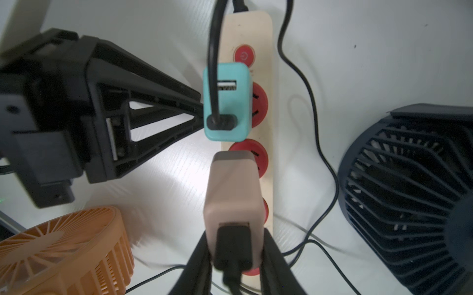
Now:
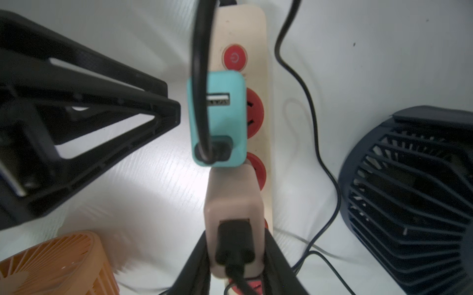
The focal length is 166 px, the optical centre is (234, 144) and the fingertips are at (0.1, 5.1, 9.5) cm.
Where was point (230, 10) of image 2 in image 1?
[242, 15]
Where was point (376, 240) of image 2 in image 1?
[372, 229]
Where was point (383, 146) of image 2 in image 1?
[380, 139]
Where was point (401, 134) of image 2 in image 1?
[398, 128]
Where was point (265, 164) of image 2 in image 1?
[267, 151]
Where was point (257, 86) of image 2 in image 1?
[262, 81]
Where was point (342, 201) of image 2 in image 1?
[340, 192]
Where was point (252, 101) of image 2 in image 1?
[258, 94]
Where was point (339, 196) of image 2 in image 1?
[337, 187]
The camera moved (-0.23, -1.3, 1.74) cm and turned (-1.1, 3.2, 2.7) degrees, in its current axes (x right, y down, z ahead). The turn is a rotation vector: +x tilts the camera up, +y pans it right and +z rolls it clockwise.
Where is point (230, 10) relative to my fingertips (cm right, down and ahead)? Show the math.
In image 1: (242, 15)
Lens distortion: small
Without the rotation = (242, 15) rotated by (1.1, -3.2, -2.7) degrees = (227, 10)
Shift in x = 227 − 230 = -3 px, too small to triangulate
Depth by eye ≈ 10.7 cm
Right of the camera ≈ -0.2 cm
Down from the camera ≈ -8.1 cm
From the fingertips = (right, down, depth) − fingertips = (-0.2, -8.1, 10.7) − (0.1, 5.1, 9.5) = (-0.3, -13.2, 1.2) cm
Between the fingers? no
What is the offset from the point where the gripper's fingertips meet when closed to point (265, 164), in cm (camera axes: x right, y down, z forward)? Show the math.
In image 1: (267, 151)
Lens distortion: small, but non-square pixels can throw off triangulation
Depth by eye ≈ 12.6 cm
Right of the camera = (x − centre x) × depth ÷ focal length = (265 − 234) × 12.6 ÷ 166 = 2.4 cm
Down from the camera = (y − centre y) × depth ÷ focal length = (164 − 144) × 12.6 ÷ 166 = 1.5 cm
From the fingertips = (right, down, depth) − fingertips = (2.4, 1.5, 12.6) − (0.1, 5.1, 9.5) = (2.3, -3.6, 3.1) cm
Between the fingers? no
